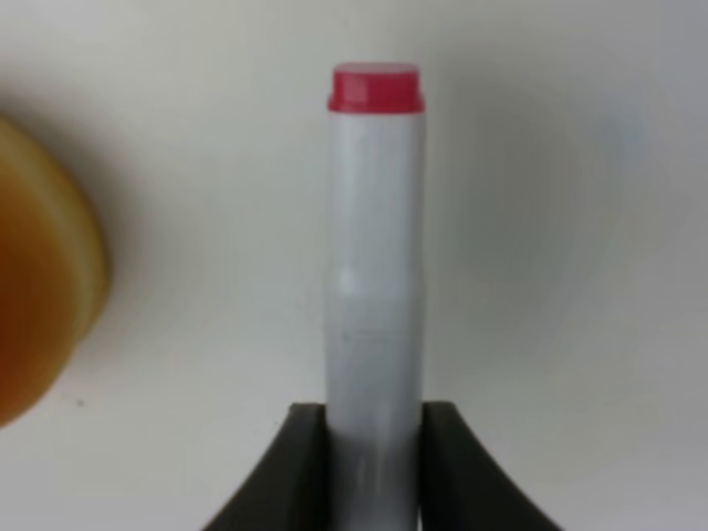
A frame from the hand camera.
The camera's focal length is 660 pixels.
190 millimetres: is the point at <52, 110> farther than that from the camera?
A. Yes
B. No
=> B
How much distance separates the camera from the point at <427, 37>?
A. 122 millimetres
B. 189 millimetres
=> A
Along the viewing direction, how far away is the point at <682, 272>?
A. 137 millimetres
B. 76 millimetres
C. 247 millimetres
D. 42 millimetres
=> A
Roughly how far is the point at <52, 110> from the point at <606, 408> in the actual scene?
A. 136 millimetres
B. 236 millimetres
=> A
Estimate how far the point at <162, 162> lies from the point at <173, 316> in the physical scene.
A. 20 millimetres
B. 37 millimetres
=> B
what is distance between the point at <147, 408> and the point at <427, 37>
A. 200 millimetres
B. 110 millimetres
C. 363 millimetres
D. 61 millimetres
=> B
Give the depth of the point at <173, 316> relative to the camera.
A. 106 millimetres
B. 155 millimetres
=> B
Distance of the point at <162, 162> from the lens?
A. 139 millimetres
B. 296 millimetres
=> A
